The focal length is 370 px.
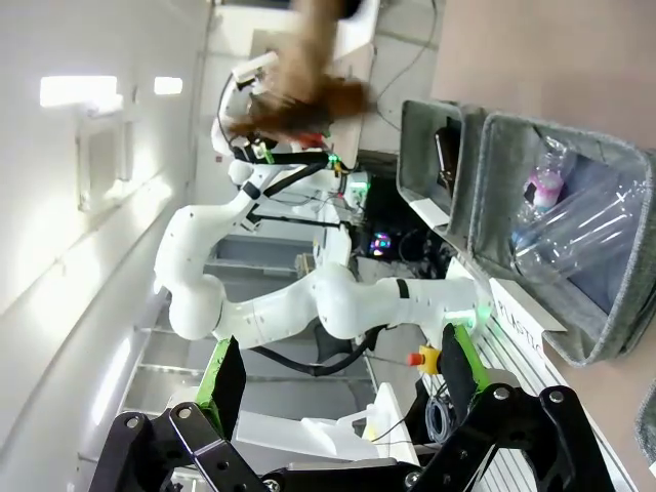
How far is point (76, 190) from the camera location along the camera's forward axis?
212.0 cm

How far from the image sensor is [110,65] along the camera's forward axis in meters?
2.27

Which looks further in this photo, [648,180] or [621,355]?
[621,355]

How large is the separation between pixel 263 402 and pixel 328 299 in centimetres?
277.0

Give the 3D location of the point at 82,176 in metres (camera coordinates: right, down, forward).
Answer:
(-1.693, -0.525, 2.166)

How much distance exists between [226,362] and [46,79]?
95.58 inches

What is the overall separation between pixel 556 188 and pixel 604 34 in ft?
0.76

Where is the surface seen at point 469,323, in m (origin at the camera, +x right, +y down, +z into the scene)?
(0.348, 0.173, 0.867)

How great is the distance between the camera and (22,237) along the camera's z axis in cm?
159.9

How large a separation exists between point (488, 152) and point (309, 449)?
3.359 feet

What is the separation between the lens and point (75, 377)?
2.15 metres

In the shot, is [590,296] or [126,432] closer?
[126,432]

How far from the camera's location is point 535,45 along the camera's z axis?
19.00 inches

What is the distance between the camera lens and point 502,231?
21.13 inches

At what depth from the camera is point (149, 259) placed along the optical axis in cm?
347.1

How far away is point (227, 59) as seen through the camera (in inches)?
169.34

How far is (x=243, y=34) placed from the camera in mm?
4238

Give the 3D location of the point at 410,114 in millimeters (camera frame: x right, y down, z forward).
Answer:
(180, -304, 772)

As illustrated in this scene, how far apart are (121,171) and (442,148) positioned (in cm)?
281.0

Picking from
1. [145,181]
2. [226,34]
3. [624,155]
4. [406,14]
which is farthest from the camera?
[226,34]

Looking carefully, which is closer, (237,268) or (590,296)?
(590,296)

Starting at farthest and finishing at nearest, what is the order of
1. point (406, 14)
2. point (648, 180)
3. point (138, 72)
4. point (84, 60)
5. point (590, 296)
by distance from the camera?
point (138, 72) > point (406, 14) > point (84, 60) > point (590, 296) > point (648, 180)

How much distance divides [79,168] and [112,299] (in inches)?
45.45
